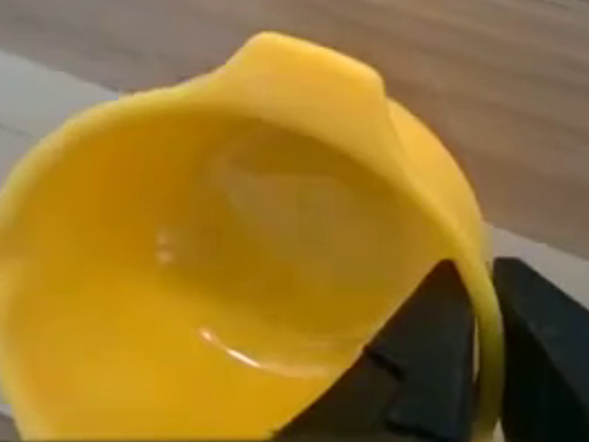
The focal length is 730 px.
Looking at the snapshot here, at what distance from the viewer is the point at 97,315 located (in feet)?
0.42

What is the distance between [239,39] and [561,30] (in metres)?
0.06

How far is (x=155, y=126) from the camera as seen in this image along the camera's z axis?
0.11 metres

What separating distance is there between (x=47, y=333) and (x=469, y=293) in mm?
67

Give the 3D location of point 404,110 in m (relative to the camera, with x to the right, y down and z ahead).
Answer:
(0.019, -0.019, 0.122)

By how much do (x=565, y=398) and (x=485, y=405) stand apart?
0.03 m

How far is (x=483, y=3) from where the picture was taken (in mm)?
112

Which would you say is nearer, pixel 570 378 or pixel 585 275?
pixel 570 378

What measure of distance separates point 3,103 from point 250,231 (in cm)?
5.6

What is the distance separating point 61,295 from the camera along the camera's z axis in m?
0.12

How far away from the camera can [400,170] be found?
9.3 cm

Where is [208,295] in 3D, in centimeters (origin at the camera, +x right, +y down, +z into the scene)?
(-1.5, 1.3, 13.8)

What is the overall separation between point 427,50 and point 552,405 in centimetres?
6.7

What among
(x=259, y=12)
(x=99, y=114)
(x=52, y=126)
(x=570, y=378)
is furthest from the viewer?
(x=52, y=126)

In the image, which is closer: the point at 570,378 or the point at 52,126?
the point at 570,378

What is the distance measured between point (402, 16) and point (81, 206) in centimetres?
5.9

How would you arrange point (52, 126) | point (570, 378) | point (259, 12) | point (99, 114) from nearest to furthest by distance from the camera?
1. point (570, 378)
2. point (99, 114)
3. point (259, 12)
4. point (52, 126)

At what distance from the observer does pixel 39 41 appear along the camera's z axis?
14.1cm

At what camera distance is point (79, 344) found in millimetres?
124

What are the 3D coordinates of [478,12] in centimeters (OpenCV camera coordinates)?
(3.0, -3.4, 11.3)

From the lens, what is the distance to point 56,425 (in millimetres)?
117

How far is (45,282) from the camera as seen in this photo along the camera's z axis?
120mm

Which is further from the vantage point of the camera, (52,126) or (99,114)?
(52,126)
